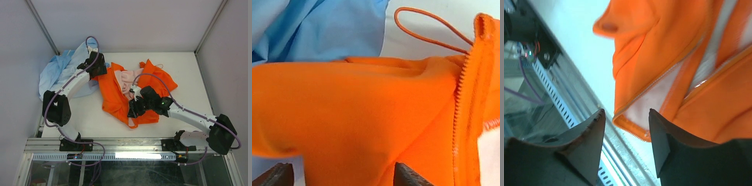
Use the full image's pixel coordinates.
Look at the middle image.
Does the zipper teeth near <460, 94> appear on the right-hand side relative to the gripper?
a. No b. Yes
b. Yes
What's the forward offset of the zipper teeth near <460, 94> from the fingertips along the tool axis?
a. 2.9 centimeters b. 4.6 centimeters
b. 4.6 centimeters
